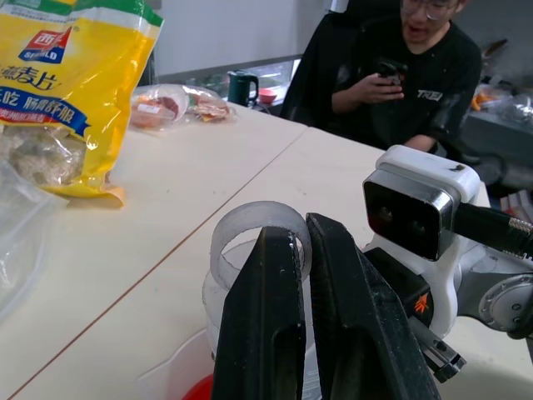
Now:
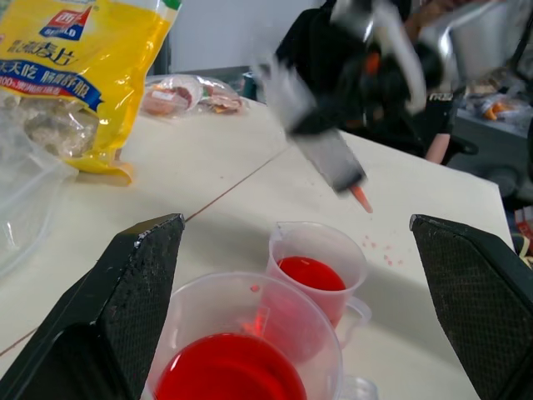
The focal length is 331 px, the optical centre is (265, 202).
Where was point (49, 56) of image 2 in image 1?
[30, 81]
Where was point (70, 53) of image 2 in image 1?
[52, 77]
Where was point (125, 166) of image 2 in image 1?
[115, 189]
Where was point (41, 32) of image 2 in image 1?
[20, 56]
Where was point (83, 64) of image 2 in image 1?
[67, 88]
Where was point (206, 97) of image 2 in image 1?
[193, 106]
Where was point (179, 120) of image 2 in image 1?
[166, 132]
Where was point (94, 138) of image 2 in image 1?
[83, 163]
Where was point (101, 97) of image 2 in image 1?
[87, 121]
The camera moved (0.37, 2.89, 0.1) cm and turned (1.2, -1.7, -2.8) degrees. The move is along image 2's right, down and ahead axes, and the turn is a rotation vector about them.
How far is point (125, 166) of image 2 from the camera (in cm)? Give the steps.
Same point in image 1: (115, 189)
Lens distortion: small
Without the rotation = (115, 189) rotated by (-1.2, 1.7, 2.8) degrees = (127, 189)
Shift in y = 189 - 166 = 23 px
Pixels from centre = 189 - 202 = -13 px
Depth = (focal length * move down - pixels from centre * move ahead) / shift = (331 * 2.89 - (-13) * 0.1) / 23 = (956.59 - (-1.3)) / 23 = 957.89 / 23 = 41.6 cm
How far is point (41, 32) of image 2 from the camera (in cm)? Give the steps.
Same point in image 1: (20, 56)
Lens distortion: small
Without the rotation = (20, 56) rotated by (-1.2, 1.7, 2.8) degrees = (44, 56)
Shift in y = 56 - 32 = 24 px
Pixels from centre = 56 - 202 = -146 px
Depth = (focal length * move down - pixels from centre * move ahead) / shift = (331 * 2.89 - (-146) * 0.1) / 24 = (956.59 - (-14.6)) / 24 = 971.19 / 24 = 40.5 cm
